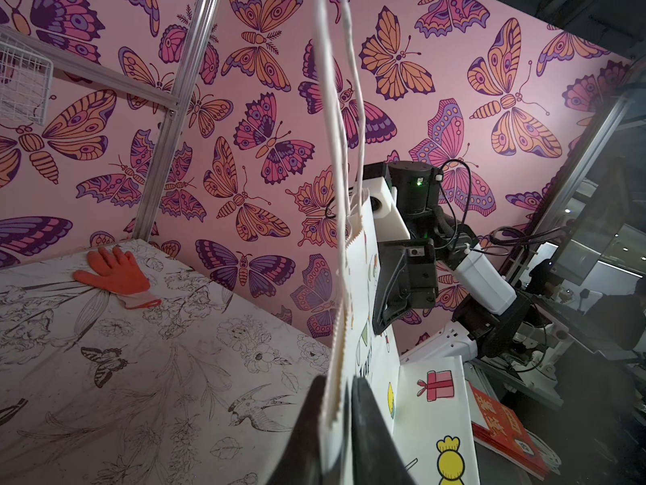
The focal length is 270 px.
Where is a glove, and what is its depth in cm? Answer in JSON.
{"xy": [119, 277], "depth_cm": 63.8}
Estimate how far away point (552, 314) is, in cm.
60.2
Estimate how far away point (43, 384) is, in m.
0.397
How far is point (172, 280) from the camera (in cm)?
72.1
